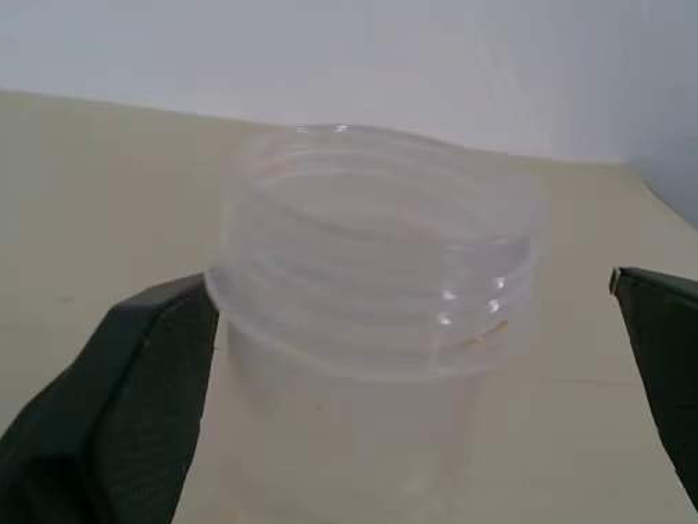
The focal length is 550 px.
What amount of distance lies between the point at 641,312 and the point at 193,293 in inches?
2.91

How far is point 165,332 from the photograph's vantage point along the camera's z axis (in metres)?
0.074

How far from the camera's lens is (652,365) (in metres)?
0.086

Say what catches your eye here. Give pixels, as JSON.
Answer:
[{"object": "clear flask", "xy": [375, 293]}]

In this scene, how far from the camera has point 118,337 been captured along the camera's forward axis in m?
0.069

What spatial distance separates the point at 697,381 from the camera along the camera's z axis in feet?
0.243

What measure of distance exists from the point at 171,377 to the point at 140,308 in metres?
0.010

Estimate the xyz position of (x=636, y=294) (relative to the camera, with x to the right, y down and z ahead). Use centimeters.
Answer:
(5.0, 0.6, 9.3)

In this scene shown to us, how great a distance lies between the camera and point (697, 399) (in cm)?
7.4

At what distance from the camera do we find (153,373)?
6.9 cm

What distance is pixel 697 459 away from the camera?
0.242ft

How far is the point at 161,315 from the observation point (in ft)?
0.242

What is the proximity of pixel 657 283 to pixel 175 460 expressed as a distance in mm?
79

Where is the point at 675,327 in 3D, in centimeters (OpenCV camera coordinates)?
(4.9, 1.0, 8.0)
